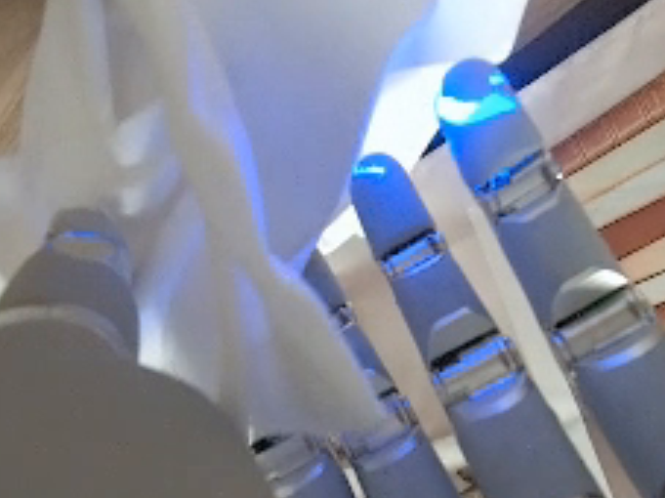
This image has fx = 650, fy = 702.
Along the camera's viewing axis, point [464, 200] is 18.5 inches out.
Straight-line distance, point [464, 200] to point [558, 62]: 3.7 inches.
Taking depth into account, point [13, 106] and point [481, 273] are 12.0 inches apart.
The distance between the lens and point [528, 16] is 16.8 inches.
